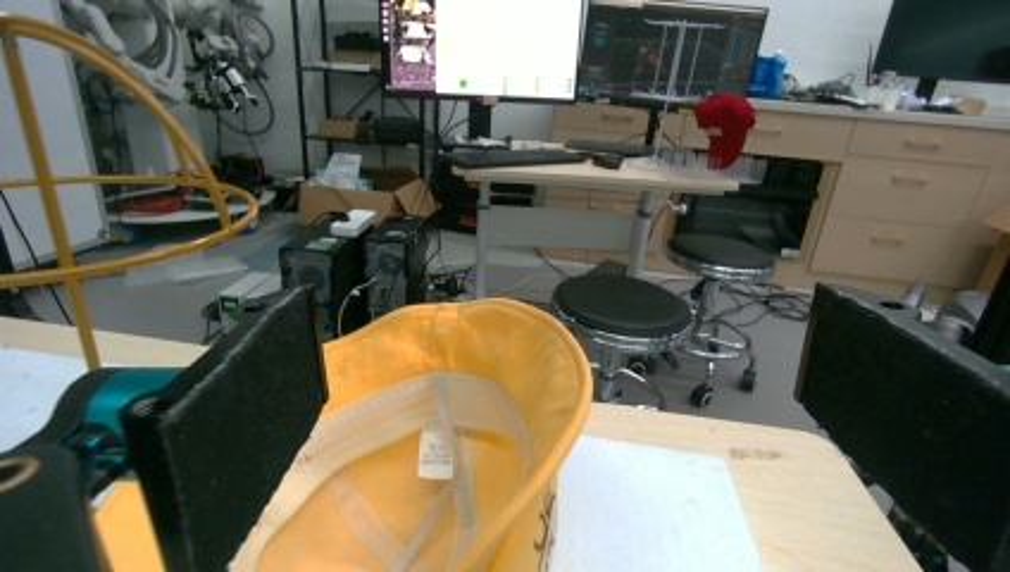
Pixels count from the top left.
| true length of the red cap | 0.6 ft |
